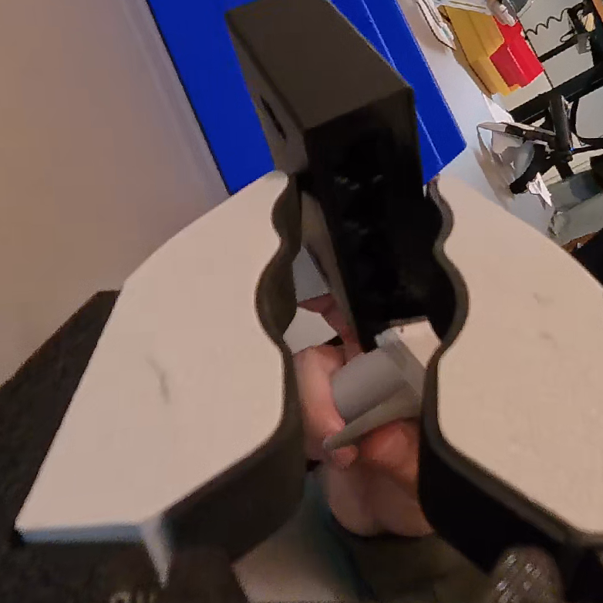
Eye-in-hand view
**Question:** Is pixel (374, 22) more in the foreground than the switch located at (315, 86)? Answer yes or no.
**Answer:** No

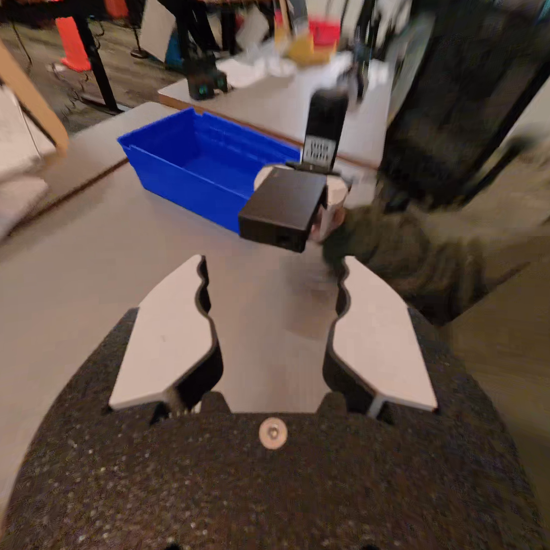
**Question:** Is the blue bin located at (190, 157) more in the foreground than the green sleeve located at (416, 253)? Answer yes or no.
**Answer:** No

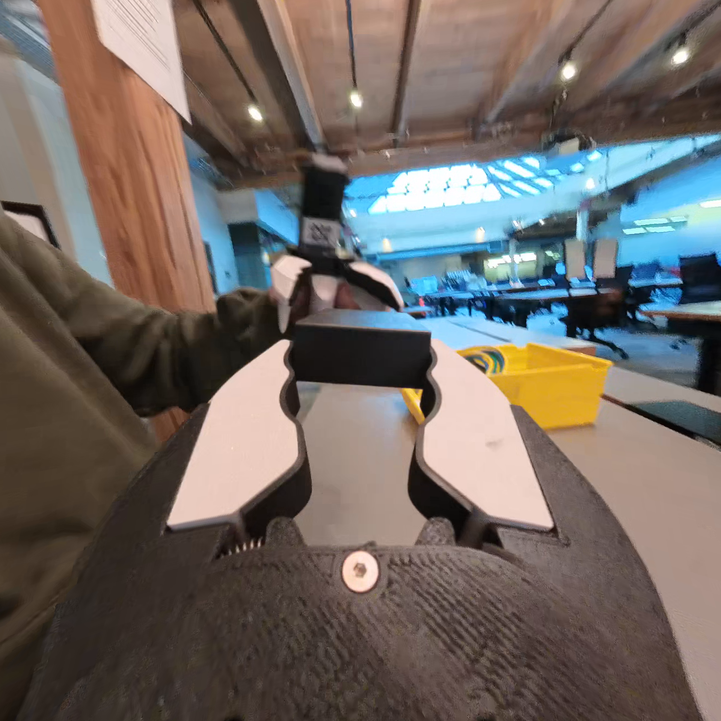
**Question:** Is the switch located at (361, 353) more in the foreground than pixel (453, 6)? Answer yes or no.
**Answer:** Yes

